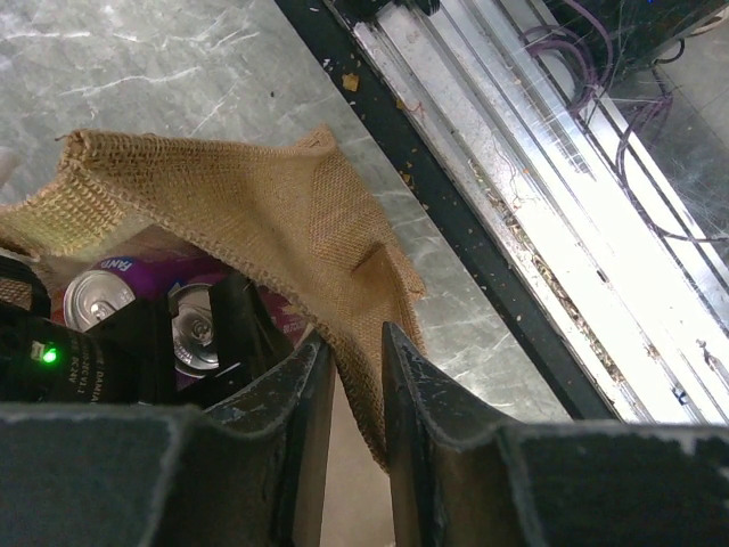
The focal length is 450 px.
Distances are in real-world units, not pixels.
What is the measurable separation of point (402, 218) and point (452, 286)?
2.56 inches

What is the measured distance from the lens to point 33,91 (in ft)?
1.260

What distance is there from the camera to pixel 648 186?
0.310 meters

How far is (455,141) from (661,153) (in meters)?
0.142

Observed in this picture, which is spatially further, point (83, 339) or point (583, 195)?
point (583, 195)

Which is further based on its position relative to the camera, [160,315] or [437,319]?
[437,319]

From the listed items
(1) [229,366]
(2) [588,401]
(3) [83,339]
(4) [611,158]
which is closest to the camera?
(3) [83,339]

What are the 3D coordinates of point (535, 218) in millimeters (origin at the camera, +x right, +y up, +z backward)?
(127, 43, -327)

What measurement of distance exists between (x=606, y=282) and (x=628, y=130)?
0.352 ft

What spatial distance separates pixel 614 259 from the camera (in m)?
0.321

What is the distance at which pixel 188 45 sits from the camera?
1.161 ft

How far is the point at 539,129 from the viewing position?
1.039ft

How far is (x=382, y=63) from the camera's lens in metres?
0.328

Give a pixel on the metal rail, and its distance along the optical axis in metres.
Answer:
[547,194], 0.323 metres

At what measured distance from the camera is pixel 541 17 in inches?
12.06

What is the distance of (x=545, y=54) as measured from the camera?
30.9 cm

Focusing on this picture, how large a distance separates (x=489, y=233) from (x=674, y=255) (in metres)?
0.129

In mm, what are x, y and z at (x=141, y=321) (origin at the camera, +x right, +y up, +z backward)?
(-97, -20, -194)
